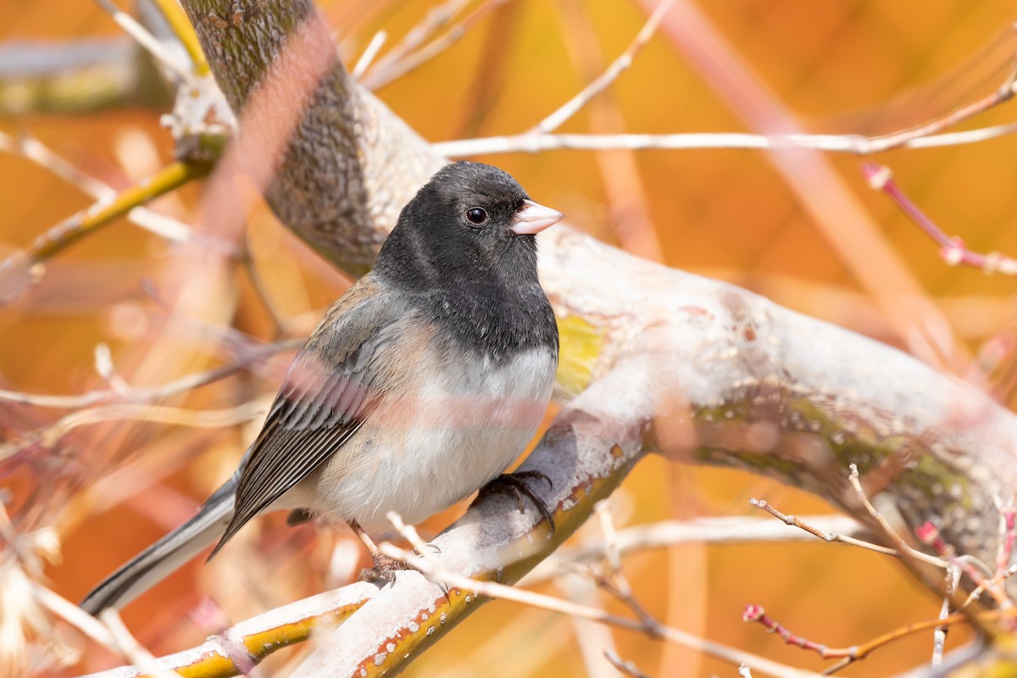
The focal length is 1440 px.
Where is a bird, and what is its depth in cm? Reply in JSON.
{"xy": [397, 380], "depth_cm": 30.1}
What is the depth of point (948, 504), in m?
0.318
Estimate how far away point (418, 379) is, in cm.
29.9
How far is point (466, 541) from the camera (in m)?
0.269
